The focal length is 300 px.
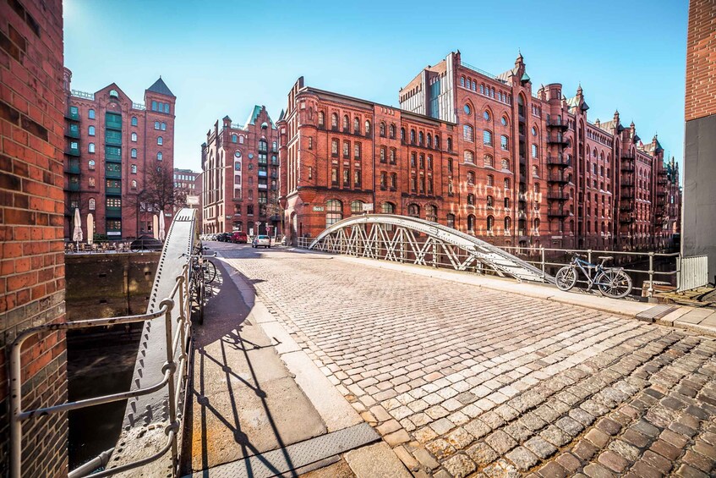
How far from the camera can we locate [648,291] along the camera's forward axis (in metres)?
7.21

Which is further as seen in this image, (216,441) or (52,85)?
(216,441)

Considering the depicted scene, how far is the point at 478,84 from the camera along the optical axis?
3741 centimetres

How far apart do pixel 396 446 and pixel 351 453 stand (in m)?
0.38

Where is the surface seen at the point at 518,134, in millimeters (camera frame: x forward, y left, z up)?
(39688, -21070, 13751)

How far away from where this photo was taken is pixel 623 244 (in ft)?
174

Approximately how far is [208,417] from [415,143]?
34.9 metres

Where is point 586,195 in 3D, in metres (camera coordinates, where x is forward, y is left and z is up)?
(46.38, -34.99, 6.61)

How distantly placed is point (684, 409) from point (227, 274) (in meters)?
12.4

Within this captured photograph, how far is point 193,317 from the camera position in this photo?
20.6 ft

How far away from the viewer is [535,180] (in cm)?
4156

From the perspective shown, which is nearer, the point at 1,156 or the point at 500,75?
the point at 1,156

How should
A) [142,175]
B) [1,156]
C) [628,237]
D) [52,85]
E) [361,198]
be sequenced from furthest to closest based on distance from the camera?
[628,237] > [142,175] > [361,198] > [52,85] > [1,156]

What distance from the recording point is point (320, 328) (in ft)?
18.0

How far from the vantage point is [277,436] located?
259 cm

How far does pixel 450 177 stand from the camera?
36000 millimetres

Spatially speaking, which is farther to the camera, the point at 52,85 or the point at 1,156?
the point at 52,85

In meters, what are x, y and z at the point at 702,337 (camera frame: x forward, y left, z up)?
(5.05, -5.76, -1.64)

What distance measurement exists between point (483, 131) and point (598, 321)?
36963mm

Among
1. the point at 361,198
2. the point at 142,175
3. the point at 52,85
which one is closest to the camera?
the point at 52,85

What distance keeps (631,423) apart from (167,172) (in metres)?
50.5

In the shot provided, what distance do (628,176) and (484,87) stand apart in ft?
124

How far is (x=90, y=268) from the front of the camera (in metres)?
14.3
